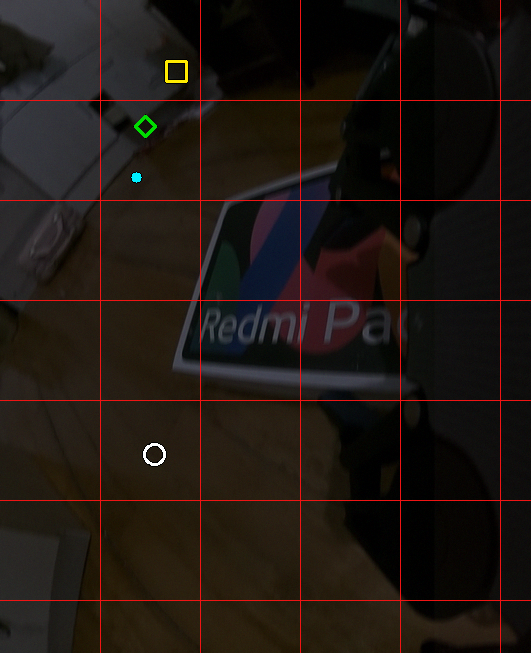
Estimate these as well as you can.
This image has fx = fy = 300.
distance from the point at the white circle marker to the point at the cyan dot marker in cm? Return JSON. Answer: {"answer_cm": 91.3}
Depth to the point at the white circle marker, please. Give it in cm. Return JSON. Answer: {"answer_cm": 27.5}
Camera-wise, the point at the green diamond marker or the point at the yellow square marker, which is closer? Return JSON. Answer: {"answer": "point at the yellow square marker"}
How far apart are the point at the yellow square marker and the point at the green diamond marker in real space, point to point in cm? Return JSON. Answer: {"answer_cm": 31.1}
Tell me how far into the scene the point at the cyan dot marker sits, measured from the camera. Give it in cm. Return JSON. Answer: {"answer_cm": 87.8}
